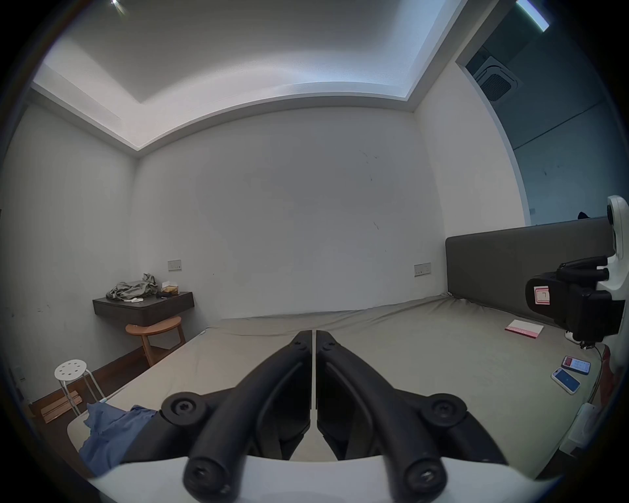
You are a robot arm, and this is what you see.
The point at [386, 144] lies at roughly 1.42 metres from the camera.
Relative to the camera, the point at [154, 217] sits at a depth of 1.41 metres.
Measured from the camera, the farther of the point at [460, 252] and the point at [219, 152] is the point at [219, 152].
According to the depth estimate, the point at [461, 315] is 0.89 metres from the camera.
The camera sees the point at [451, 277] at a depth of 1.31 metres.
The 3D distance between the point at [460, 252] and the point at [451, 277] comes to 0.25 metres.
